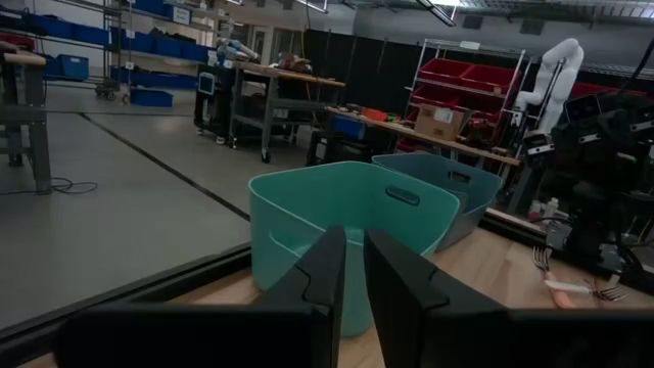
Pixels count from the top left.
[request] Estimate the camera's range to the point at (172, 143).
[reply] 12.2 feet
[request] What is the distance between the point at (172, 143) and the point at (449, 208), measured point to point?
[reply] 12.6 feet
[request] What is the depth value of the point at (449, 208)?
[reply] 1.5 feet
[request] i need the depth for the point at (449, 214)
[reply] 1.5 feet
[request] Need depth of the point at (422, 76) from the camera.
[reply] 13.7 feet
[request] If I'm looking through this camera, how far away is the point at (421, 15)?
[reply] 15.8 feet
